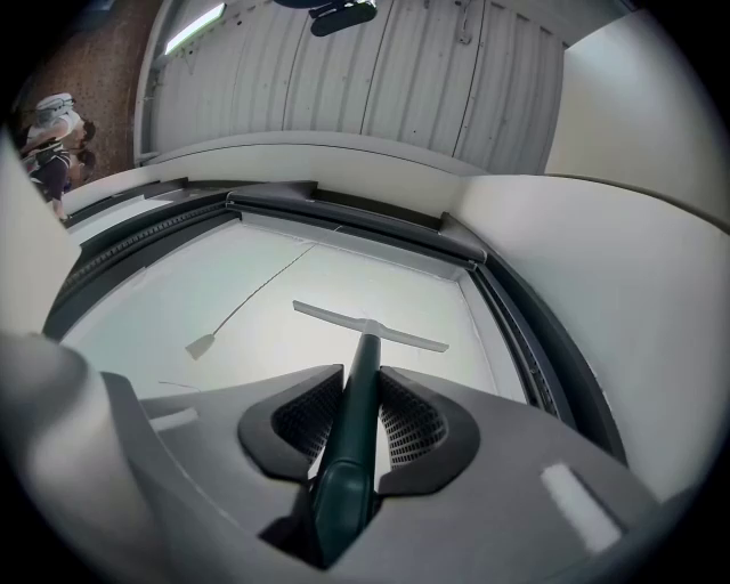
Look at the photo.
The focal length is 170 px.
Is the camera closer to the dark green handle at (353,422) than to point (267,308)?
A: No
B: Yes
B
Measured from the camera, is point (396,251) farther than point (372,363)?
A: Yes
B: No
A
As seen in the photo, which lies farther from the camera: point (460,281) or point (382,390)?
A: point (382,390)
B: point (460,281)
B
